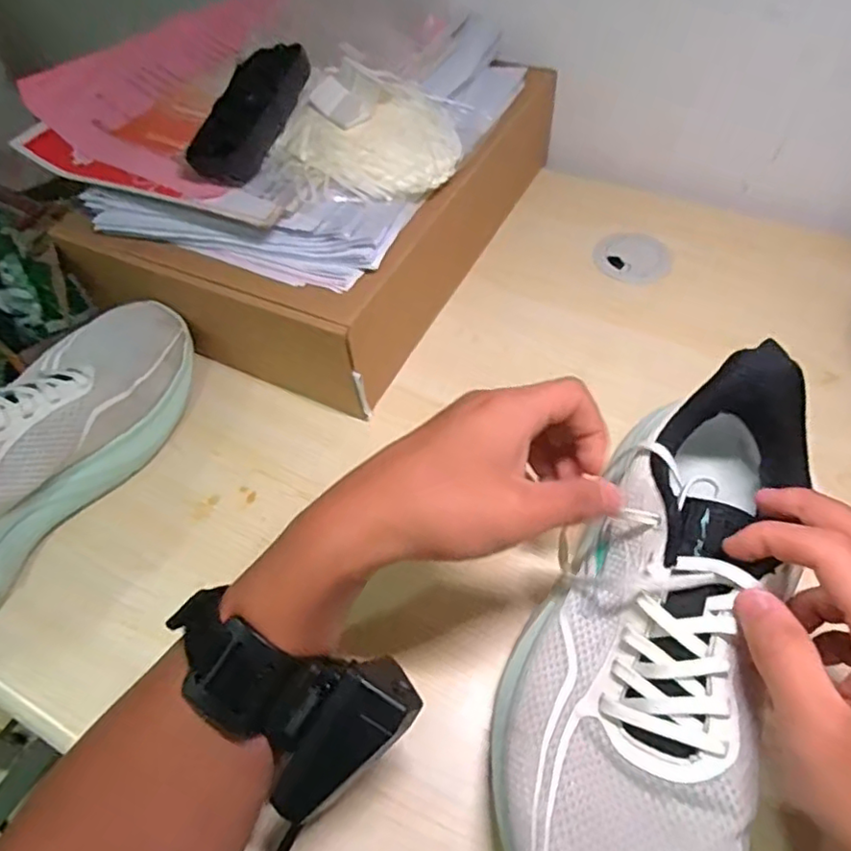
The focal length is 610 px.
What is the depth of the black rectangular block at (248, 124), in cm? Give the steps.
Edges: (297, 42), (212, 182)
Real size ≈ 11.3 cm
Size in the image = √((297 − 212)² + (182 − 42)²) = 164 px
Depth = focal length × real size / size in the image = 610 × 11.3 / 164 = 42.0 cm
